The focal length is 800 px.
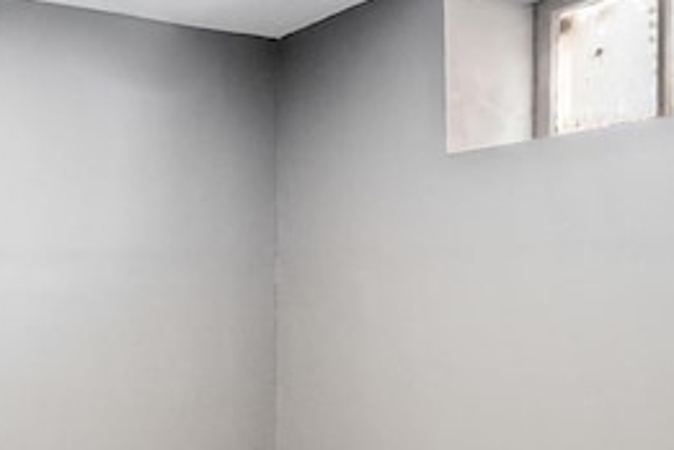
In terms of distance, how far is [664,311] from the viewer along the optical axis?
2.25m

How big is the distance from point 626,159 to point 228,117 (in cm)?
160

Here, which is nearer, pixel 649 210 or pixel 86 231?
pixel 649 210

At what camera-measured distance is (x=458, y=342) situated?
275 cm

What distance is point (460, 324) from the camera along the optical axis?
2.74 metres

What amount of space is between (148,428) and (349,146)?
4.44 ft

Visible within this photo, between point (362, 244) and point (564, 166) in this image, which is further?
point (362, 244)

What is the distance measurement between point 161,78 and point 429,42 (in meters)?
1.04

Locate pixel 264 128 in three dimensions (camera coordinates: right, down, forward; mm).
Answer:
(-328, -412, 3492)

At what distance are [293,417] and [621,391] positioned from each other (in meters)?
1.42

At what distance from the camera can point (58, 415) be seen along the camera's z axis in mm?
2802

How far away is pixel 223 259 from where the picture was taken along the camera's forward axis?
10.9ft

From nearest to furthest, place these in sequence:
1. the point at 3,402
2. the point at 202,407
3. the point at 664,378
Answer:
1. the point at 664,378
2. the point at 3,402
3. the point at 202,407

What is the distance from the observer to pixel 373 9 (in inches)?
123

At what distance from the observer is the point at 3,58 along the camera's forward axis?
277 centimetres

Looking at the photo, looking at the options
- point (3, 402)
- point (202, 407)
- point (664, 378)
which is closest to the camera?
point (664, 378)

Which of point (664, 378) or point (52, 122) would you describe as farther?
point (52, 122)

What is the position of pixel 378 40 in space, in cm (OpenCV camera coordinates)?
(12, -66, 308)

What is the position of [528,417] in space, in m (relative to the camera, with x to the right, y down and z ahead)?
(0.54, 0.58, 2.53)

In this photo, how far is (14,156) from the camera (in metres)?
2.77

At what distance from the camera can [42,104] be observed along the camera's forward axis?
2.85 meters

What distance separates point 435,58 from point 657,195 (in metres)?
0.90

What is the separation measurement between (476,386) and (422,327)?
29 cm
